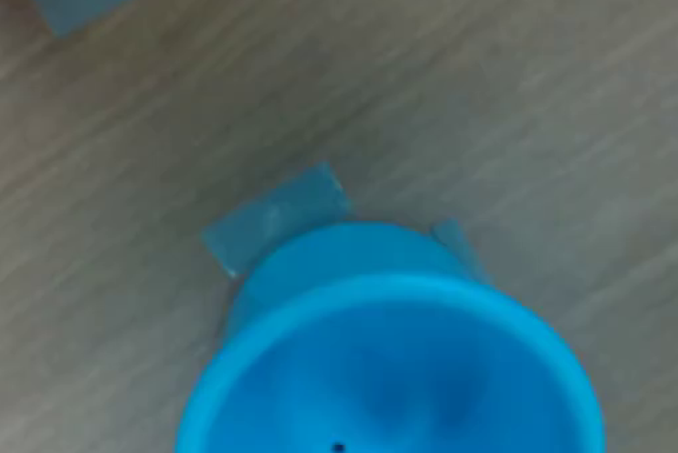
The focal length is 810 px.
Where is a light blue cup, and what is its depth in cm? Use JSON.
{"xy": [373, 373], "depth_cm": 25.8}
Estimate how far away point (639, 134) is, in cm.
24.2
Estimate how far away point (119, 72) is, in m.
0.230
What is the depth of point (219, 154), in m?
0.239
